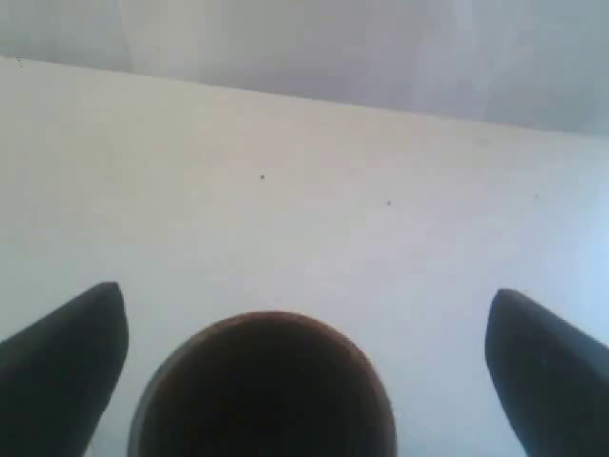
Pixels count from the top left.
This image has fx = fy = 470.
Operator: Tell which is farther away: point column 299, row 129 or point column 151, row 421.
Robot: point column 299, row 129
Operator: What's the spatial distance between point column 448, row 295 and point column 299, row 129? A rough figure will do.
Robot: around 169 mm
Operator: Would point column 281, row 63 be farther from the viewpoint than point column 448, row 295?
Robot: yes
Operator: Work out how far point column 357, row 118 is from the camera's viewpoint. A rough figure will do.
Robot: around 359 mm
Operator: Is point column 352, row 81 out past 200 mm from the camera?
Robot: yes
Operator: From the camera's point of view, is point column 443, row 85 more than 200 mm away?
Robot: yes
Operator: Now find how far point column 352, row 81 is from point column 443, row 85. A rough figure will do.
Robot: around 73 mm
